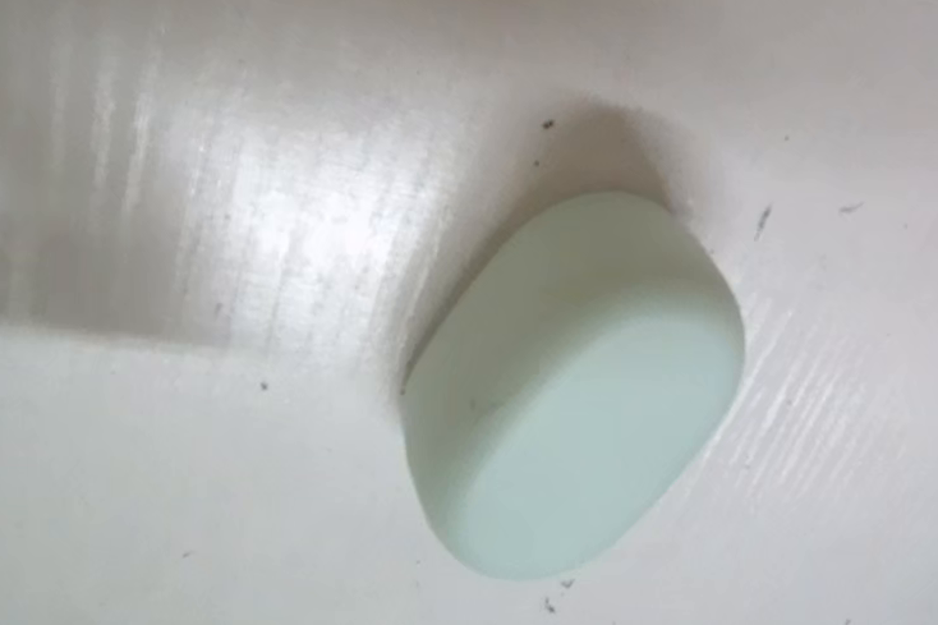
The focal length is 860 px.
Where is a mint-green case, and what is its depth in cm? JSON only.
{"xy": [576, 389], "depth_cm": 11.9}
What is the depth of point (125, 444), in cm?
12.9
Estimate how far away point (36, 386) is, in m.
0.120
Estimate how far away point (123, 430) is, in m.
0.127
